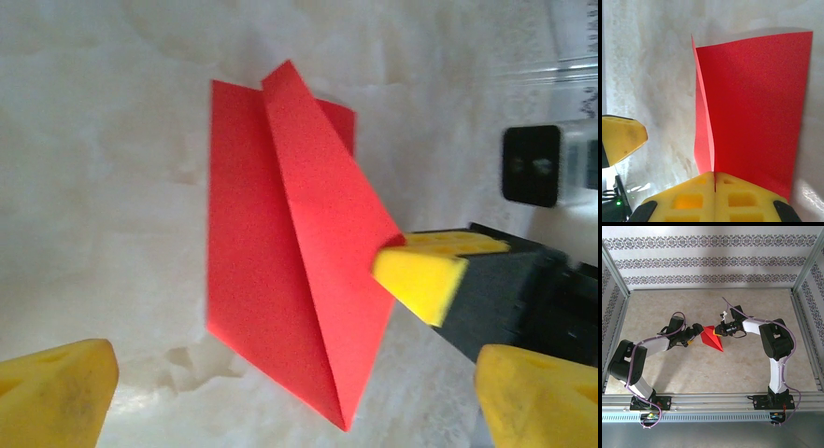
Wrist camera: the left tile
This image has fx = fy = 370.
How far does the camera sit from the thin bright red paper plane at pixel x=280, y=252? Write numbers in words.
Eighteen centimetres.
